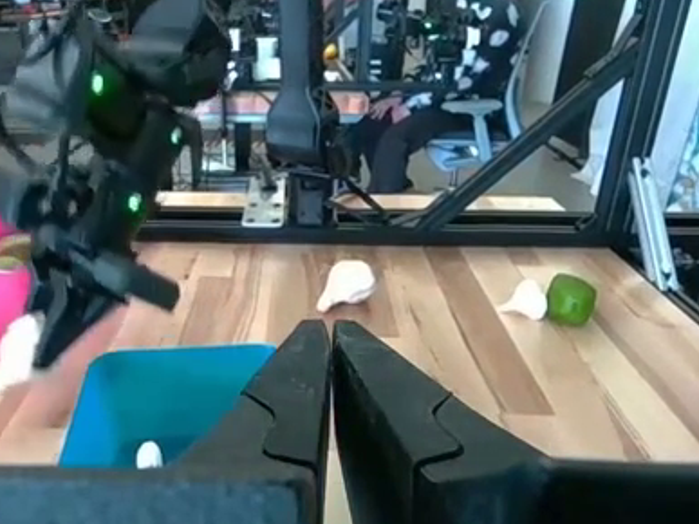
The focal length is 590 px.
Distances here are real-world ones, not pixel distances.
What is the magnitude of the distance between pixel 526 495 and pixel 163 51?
0.431 m

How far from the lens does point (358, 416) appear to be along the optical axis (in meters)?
0.083

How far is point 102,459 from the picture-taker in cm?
35.3

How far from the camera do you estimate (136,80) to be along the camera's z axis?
1.274ft

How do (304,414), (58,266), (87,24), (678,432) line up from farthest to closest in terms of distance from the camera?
(678,432)
(58,266)
(87,24)
(304,414)

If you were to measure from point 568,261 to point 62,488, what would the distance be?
71.9 cm

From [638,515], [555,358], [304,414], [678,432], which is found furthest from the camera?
[555,358]

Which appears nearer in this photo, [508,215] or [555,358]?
[555,358]

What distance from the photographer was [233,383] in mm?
392

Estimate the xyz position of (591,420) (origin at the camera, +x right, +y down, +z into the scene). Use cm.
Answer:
(17.3, 11.4, 44.7)

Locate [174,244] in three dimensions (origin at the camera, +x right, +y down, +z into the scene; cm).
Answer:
(-21.1, -2.1, 68.4)

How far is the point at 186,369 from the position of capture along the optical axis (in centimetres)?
38.2

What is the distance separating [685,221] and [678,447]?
42.6 cm

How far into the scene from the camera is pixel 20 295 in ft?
1.550

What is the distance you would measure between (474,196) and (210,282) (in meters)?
0.322

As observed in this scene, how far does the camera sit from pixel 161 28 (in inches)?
16.78

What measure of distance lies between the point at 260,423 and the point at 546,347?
502 millimetres

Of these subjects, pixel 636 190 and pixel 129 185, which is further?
pixel 636 190

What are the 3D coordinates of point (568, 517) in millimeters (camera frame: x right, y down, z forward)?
(13, 16, 38)

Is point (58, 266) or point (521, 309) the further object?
point (521, 309)

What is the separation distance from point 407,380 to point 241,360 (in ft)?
1.054

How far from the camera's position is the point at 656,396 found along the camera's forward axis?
0.477 m

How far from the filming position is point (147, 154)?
16.10 inches
